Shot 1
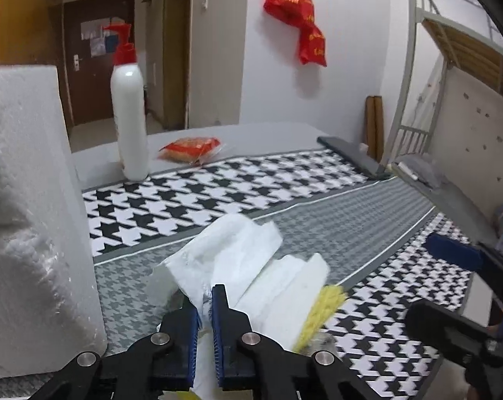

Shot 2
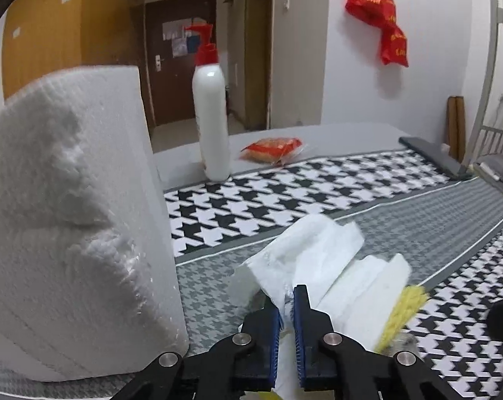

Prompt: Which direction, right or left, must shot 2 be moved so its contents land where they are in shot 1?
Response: Left

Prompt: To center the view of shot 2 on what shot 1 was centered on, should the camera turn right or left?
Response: Right

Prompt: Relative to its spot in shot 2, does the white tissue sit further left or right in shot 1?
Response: Left

